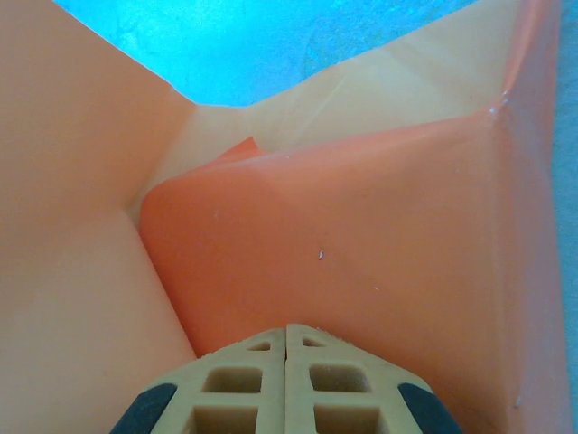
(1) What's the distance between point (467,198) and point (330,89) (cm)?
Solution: 10.8 cm
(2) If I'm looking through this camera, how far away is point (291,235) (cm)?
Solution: 11.7 cm
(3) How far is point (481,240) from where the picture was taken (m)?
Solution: 0.085 m
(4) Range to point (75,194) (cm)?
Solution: 15.1 cm
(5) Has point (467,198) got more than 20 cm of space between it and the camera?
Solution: No
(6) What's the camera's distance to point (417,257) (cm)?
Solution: 9.3 cm
